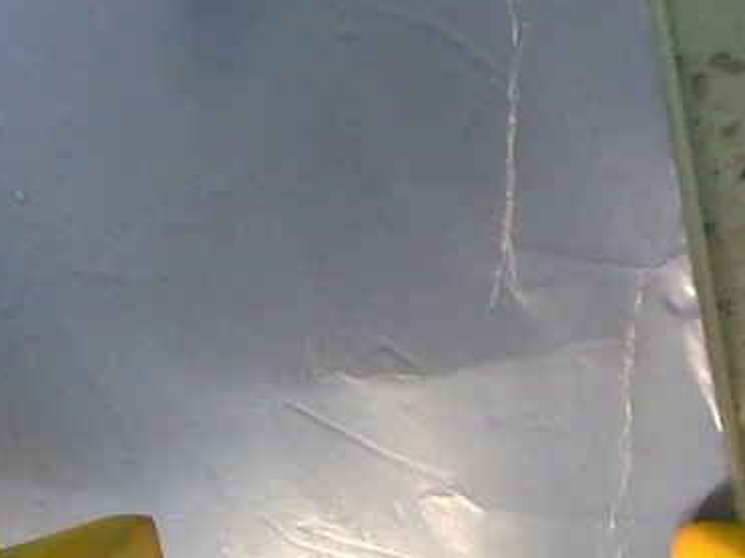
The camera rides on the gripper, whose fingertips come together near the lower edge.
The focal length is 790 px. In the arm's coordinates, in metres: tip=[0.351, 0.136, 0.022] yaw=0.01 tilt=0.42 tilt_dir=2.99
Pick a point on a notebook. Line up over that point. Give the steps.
Notebook: pixel (272, 135)
Going straight down, the gripper lands at: (463, 488)
Offset right in the picture ≈ -0.025 m
Offset up in the picture ≈ 0.045 m
Picture right, in the arm's axes = (cos(yaw), sin(yaw)) = (cos(0.01), sin(0.01)) = (1.000, 0.010)
Picture up, in the arm's axes = (-sin(yaw), cos(yaw)) = (-0.010, 1.000)
Move = offset right · picture right + offset up · picture up = -0.025 · (1.000, 0.010) + 0.045 · (-0.010, 1.000) = (-0.025, 0.045) m
Goal = tip + move = (0.351, 0.136) + (-0.025, 0.045) = (0.326, 0.181) m
Distance to move = √((-0.025)² + 0.045²) = 0.051 m
Already lined up (within 0.02 m)? 0.051 ≥ 0.02, so no
